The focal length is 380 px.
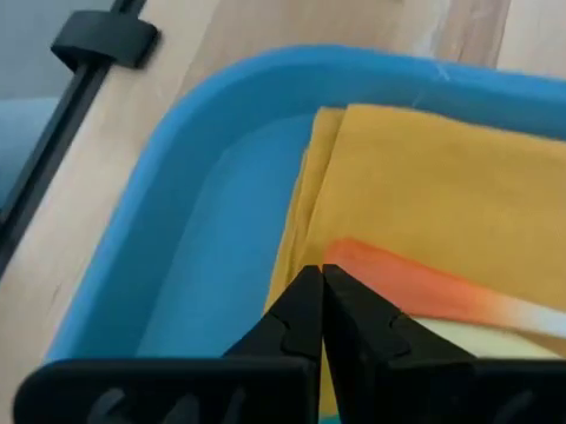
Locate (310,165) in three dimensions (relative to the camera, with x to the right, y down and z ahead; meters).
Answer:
(0.010, -0.017, 0.140)

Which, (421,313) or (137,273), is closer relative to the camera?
(421,313)

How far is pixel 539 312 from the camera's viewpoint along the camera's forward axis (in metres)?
0.11

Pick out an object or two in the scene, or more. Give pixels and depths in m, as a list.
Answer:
- orange-handled utensil (410, 289): 0.119 m

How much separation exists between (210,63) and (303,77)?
55 millimetres

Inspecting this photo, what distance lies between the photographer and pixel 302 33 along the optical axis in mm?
174

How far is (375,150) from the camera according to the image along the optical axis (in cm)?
13.7

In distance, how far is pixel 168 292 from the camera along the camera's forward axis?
5.58 inches

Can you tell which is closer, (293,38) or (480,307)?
(480,307)

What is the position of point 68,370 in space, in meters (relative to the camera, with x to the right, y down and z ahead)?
(-0.019, 0.014, 0.034)

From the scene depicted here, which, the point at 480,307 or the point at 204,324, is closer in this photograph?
the point at 480,307

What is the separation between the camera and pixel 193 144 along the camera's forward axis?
15.0 centimetres

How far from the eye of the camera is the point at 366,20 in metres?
0.17

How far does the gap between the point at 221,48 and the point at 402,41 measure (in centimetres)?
8.2

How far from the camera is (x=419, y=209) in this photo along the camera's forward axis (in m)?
0.13

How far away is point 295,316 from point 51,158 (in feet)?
0.52

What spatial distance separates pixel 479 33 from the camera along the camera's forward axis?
0.16 m

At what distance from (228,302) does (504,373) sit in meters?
0.11
